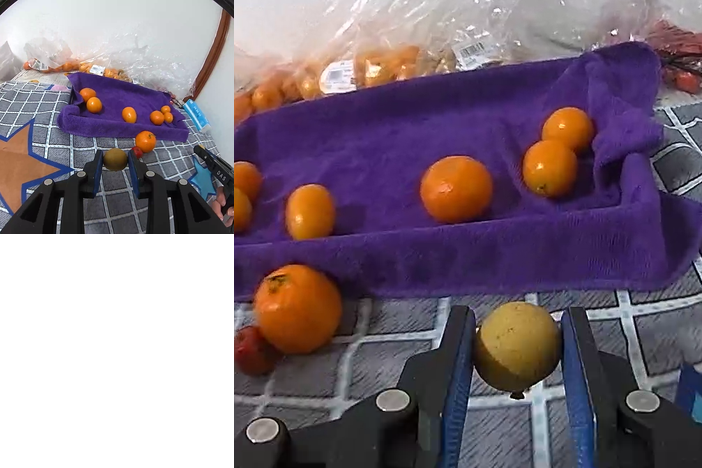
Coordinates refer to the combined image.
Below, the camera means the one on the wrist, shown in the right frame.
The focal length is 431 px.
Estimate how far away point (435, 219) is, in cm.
23.8
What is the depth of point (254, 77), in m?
0.44
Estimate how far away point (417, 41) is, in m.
0.44
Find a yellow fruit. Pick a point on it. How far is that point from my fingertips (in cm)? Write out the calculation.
Where the fingertips would meet: pixel (521, 329), depth ~ 12.9 cm
Yellow fruit: pixel (517, 344), depth ~ 10.6 cm
Ahead = object depth - fingertip depth = 10.6 - 12.9 = -2.3 cm
Right of the fingertips ~ -0.1 cm
Down from the fingertips ~ -0.2 cm
Total distance = sqrt(ahead**2 + right**2 + down**2) = sqrt((-2.3)**2 + (-0.1)**2 + (-0.2)**2) = 2.3 cm
